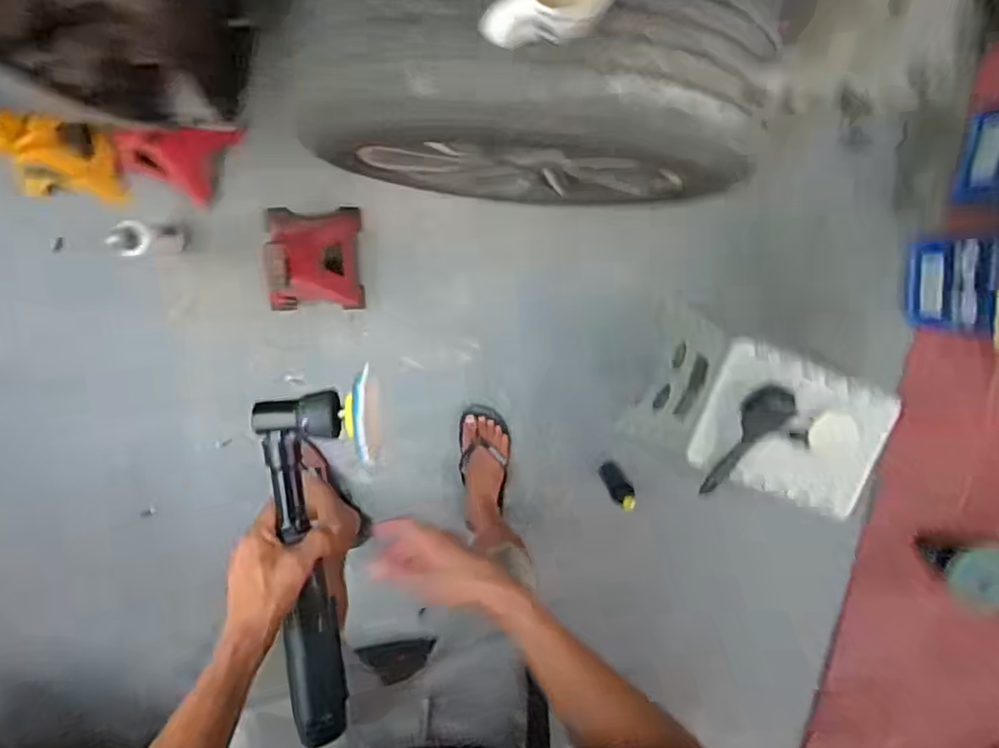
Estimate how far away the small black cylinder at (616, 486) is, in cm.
121.2
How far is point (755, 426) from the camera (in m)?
0.98
